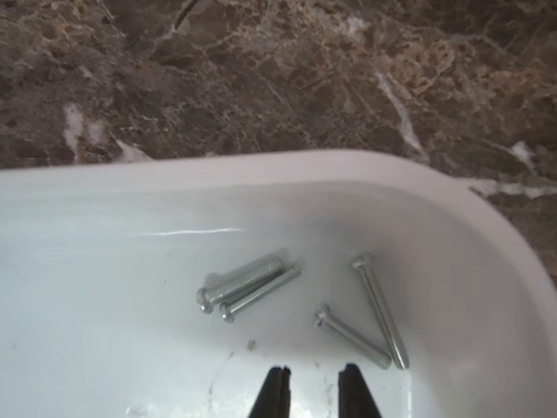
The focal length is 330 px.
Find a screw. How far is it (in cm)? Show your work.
Pixel: (326, 321)
Endpoints: (316, 311), (387, 368)
Apparent size = √((387 - 316)² + (368 - 311)²) = 91 px
Actual size ≈ 3.5 cm
Depth = focal length × actual size / apparent size = 330 × 3.5 / 91 = 12.7 cm
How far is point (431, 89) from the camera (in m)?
0.132
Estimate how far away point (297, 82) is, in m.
0.132
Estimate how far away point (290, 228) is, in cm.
12.9
